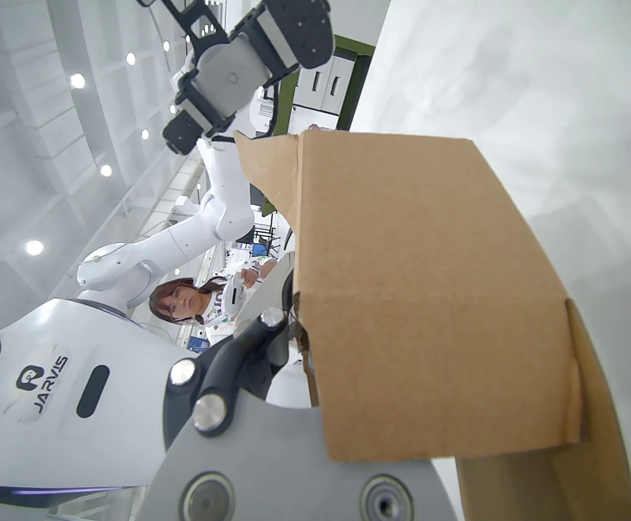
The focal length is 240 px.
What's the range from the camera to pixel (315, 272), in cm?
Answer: approximately 6.6 cm
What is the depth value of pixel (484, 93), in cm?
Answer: approximately 19.8 cm
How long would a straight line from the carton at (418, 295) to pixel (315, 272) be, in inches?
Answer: approximately 1.2 in
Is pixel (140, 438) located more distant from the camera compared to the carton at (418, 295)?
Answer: yes
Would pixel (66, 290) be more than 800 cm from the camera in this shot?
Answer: no
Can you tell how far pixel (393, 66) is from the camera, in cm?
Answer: approximately 36.2 cm
